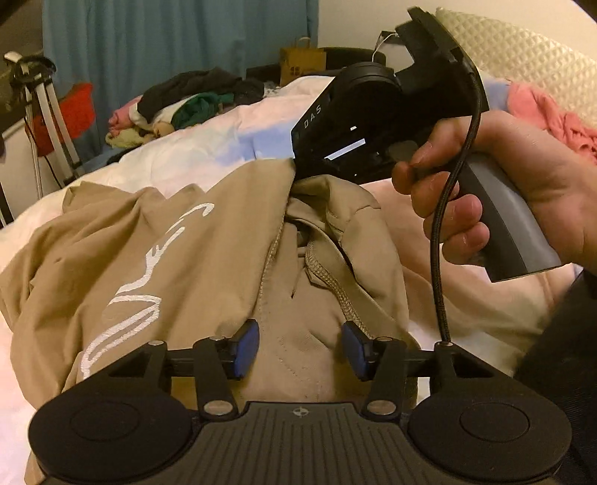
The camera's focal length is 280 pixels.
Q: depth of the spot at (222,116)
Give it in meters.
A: That's 0.542 meters.
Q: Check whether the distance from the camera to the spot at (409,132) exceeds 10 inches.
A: No
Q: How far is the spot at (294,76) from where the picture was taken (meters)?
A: About 1.403 meters from the camera.
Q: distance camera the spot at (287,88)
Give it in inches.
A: That's 27.1 inches.
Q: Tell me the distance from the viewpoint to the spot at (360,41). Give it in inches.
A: The spot at (360,41) sits about 54.1 inches away.
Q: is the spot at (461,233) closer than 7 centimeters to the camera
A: No
